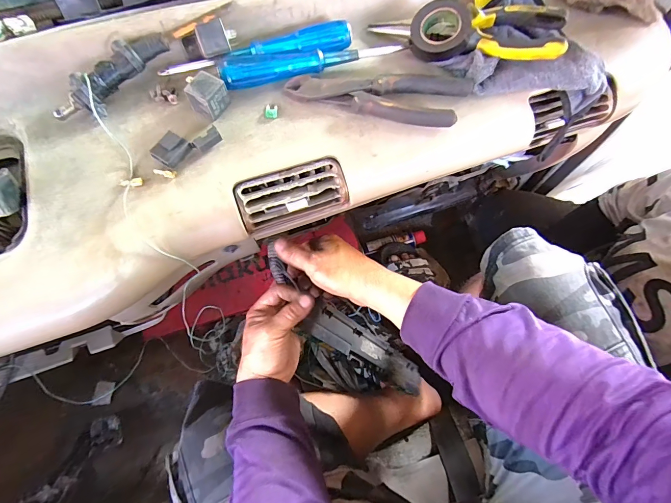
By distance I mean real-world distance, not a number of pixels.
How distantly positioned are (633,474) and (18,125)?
599 millimetres

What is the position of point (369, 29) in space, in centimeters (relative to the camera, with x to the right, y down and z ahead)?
(3.7, -24.4, 38.1)

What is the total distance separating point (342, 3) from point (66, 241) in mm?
357

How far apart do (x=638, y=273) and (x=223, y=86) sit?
0.668m

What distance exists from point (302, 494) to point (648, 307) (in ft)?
1.910

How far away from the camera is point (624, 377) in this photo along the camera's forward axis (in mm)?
264

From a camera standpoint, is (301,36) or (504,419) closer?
(504,419)

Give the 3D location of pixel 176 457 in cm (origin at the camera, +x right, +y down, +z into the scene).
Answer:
(-18.8, 24.5, 41.7)

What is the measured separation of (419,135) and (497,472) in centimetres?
37.2

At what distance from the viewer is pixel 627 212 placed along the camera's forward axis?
643mm

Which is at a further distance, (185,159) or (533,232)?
(533,232)

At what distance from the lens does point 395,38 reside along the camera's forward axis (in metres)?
0.375

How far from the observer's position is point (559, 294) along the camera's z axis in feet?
1.167

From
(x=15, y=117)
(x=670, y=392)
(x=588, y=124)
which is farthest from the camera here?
(x=588, y=124)

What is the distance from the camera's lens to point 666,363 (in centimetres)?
51.9

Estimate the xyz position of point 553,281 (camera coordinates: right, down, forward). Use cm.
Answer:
(22.8, 3.1, 36.3)

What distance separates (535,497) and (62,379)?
88.3cm

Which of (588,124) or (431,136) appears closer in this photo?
(431,136)

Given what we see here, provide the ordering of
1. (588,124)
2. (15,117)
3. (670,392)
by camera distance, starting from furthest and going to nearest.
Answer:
(588,124) > (15,117) > (670,392)

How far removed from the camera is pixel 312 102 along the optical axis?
35.1cm

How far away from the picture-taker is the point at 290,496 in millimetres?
329

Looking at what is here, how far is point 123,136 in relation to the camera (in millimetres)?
342

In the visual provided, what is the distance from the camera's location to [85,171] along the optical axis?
0.325 metres
